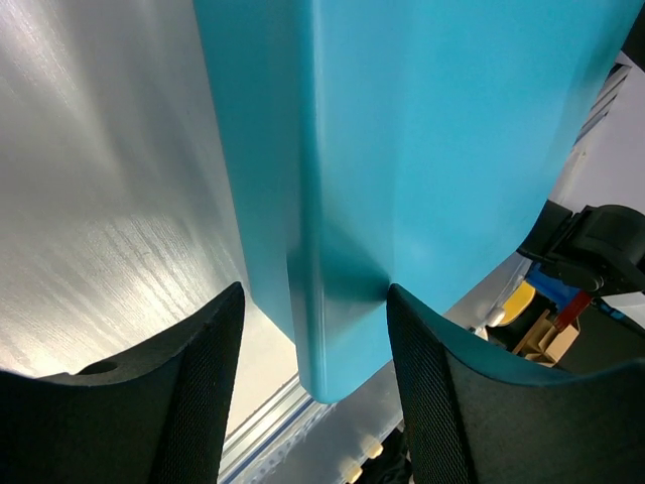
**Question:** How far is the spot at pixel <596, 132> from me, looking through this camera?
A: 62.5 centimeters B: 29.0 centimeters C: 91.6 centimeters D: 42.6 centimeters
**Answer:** A

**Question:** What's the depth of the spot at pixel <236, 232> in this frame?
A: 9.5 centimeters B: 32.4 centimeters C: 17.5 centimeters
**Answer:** C

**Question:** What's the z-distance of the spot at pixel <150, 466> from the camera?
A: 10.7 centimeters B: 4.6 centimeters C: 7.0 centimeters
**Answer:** C

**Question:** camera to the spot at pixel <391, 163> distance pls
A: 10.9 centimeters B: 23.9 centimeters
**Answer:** A

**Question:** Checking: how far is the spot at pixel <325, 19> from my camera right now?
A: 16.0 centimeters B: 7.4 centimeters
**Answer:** B

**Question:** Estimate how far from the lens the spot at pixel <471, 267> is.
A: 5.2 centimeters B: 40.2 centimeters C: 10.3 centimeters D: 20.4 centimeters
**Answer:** D

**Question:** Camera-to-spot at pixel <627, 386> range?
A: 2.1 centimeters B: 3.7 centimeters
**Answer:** B

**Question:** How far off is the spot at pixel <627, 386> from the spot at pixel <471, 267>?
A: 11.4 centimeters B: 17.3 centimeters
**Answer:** B

